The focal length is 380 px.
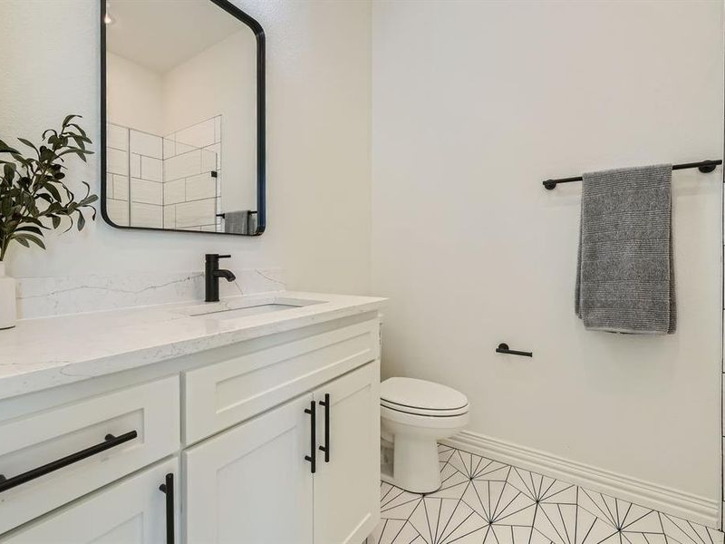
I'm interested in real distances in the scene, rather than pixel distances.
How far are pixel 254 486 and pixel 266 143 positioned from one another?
1.32 m

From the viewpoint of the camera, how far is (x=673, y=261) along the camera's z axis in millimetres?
1557

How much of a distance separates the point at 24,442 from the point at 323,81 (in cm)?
191

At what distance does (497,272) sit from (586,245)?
0.42 m

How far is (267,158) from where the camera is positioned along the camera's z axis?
1668 millimetres

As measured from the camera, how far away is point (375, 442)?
135cm

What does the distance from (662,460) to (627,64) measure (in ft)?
5.44

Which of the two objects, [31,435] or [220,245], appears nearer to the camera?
[31,435]

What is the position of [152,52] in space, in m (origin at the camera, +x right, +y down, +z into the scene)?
(-0.70, -0.73, 1.25)

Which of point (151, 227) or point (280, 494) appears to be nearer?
point (280, 494)

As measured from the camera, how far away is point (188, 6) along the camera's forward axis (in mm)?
1364

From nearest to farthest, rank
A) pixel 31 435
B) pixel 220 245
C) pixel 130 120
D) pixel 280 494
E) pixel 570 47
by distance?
pixel 31 435 → pixel 280 494 → pixel 130 120 → pixel 220 245 → pixel 570 47

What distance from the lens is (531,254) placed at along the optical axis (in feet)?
6.13

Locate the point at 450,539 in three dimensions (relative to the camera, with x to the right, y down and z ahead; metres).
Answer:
(0.33, 0.99, 1.43)

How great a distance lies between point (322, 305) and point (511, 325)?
1131 millimetres

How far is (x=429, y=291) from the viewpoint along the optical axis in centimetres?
217

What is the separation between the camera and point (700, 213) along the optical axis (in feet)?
5.00

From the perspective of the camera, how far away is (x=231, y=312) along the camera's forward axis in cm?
134

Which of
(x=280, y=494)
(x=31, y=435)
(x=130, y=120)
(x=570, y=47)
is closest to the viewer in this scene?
(x=31, y=435)

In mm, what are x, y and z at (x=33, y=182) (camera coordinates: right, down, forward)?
(-802, -217, 913)

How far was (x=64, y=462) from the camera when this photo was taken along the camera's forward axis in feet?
1.84

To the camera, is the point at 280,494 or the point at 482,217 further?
the point at 482,217

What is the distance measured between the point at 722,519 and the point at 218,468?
6.19 ft
